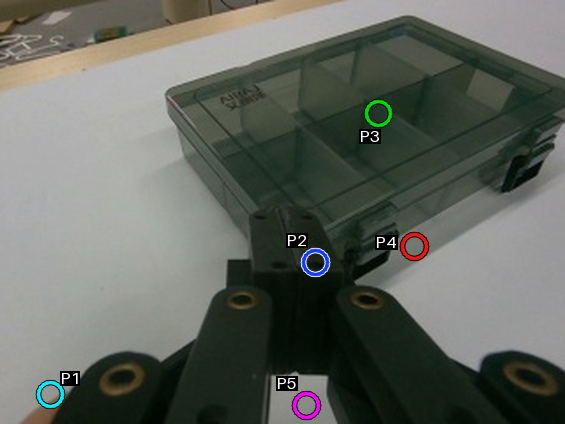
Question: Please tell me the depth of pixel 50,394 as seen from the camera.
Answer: 14.4 cm

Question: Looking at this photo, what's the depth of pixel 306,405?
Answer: 14.9 cm

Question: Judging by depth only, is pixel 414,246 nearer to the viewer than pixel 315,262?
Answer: no

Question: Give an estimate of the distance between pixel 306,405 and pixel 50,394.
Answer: 10.2 cm

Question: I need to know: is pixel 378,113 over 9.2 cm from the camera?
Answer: yes

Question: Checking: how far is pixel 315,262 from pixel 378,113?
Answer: 16.0 cm

